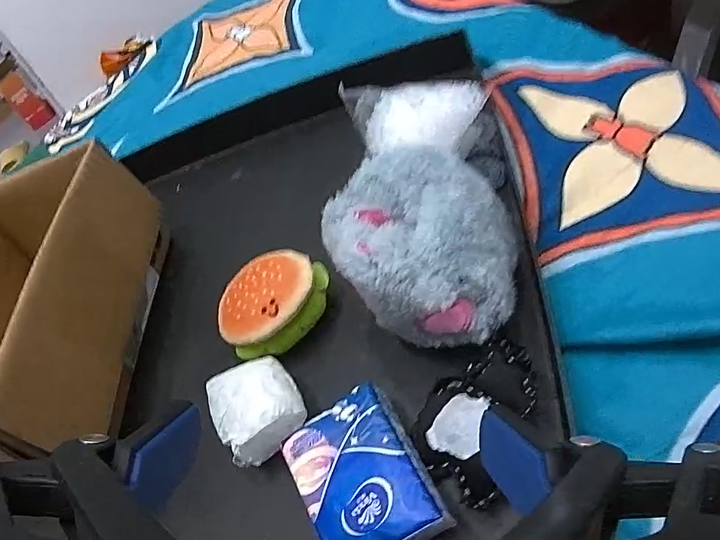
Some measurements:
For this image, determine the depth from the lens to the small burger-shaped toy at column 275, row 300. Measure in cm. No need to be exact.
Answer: approximately 28 centimeters
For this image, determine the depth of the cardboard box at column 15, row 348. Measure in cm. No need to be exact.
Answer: approximately 24 centimeters
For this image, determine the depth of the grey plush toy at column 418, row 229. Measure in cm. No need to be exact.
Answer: approximately 22 centimeters
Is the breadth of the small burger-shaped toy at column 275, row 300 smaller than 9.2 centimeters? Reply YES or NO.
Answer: YES
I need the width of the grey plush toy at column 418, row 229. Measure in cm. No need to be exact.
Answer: approximately 7 centimeters
